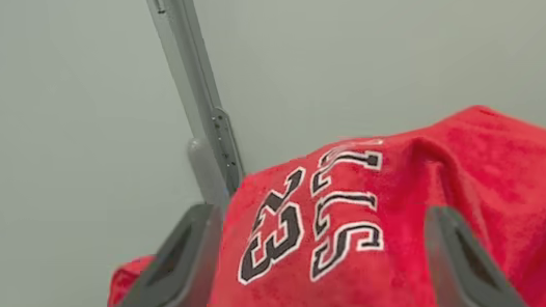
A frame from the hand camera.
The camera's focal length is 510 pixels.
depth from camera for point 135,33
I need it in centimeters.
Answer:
67.2 centimeters
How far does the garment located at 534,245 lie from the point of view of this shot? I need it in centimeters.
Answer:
15.1 centimeters
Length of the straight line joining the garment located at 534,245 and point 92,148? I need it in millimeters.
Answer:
568 millimeters
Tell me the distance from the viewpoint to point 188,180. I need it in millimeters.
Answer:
770 millimeters
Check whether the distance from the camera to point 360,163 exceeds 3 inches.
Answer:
yes
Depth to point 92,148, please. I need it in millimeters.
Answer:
633 millimeters
